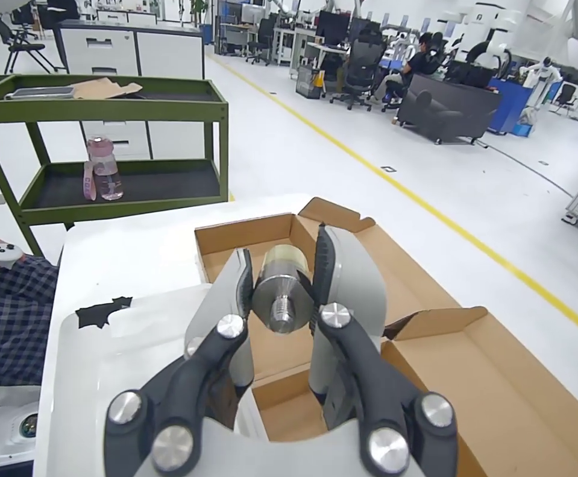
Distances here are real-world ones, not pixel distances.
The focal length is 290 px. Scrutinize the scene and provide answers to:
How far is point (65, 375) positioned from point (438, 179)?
288.4cm

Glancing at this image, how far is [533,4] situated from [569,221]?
4.658m

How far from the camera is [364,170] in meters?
2.502

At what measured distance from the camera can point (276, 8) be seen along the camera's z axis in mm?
5440

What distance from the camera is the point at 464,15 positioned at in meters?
3.231

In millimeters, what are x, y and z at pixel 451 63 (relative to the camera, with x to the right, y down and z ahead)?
(1941, -2110, 3392)

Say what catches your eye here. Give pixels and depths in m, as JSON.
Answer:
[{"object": "cylinder", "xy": [279, 296], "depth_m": 0.108}]

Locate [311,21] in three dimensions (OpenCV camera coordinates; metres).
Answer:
(0.366, -3.651, 4.847)

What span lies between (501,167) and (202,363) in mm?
4038

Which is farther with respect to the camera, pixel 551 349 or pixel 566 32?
pixel 566 32

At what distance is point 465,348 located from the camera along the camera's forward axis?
0.463m

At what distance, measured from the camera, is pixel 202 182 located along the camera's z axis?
1.200 meters

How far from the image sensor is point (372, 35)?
3846mm

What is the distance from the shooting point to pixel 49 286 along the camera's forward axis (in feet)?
2.147

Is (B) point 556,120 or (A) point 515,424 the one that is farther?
(B) point 556,120

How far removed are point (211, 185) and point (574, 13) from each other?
713.7 centimetres

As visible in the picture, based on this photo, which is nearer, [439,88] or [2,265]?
[2,265]

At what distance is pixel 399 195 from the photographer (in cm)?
222.4
